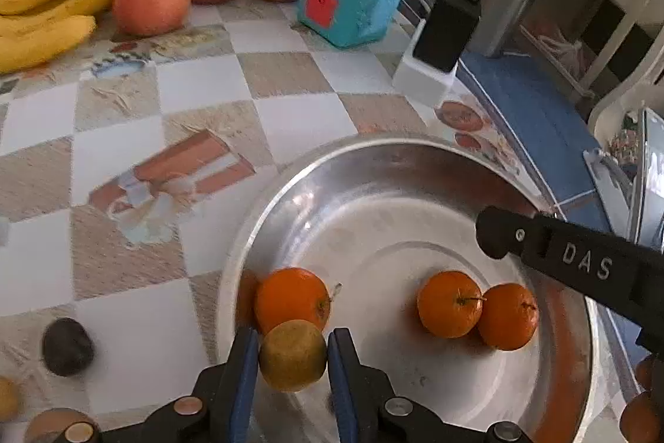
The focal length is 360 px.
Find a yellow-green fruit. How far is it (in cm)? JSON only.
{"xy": [294, 357], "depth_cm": 11.6}
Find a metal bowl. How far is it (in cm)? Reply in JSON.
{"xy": [399, 157], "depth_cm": 21.3}
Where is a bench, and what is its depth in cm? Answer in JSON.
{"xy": [193, 73], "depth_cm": 25.5}
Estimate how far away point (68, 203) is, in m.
0.194
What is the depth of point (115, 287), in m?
0.178
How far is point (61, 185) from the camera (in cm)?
19.8
